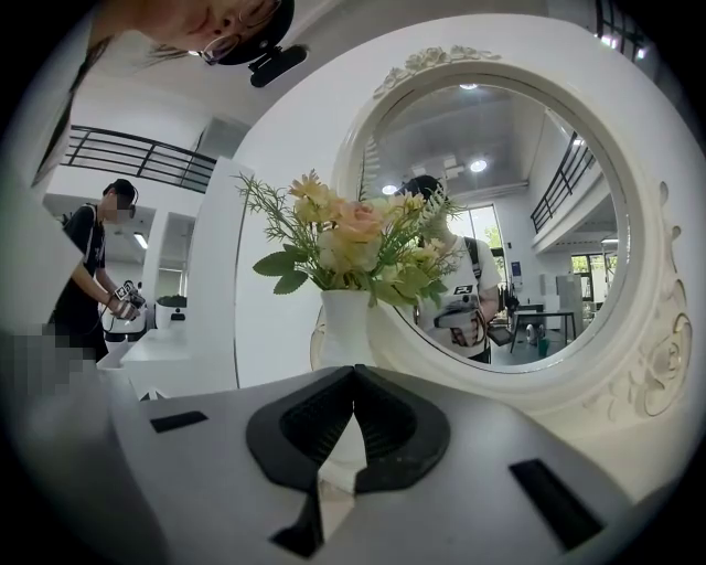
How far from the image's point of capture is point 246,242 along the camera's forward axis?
757 millimetres

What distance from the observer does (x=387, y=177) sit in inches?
11.02

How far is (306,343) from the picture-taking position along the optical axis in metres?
0.39

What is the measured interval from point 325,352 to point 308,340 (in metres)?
0.25

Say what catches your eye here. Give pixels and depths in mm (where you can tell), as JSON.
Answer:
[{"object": "large round mirror", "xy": [652, 332]}, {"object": "white vase", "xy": [344, 324], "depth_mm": 167}]

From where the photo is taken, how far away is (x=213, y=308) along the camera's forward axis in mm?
709

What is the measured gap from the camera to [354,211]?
12.1 centimetres

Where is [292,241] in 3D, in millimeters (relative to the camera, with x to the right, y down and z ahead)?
(-61, -42, 164)

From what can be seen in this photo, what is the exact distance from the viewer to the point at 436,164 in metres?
0.23

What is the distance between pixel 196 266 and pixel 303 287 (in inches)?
27.76

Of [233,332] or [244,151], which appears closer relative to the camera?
[233,332]

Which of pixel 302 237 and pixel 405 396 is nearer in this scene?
pixel 405 396

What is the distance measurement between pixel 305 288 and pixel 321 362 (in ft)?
0.89

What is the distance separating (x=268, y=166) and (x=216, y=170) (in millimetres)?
359

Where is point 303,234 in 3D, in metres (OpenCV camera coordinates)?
(-0.048, -0.047, 0.158)

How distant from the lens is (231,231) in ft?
2.63

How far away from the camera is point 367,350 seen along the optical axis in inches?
6.82

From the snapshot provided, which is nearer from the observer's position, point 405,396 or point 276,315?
point 405,396
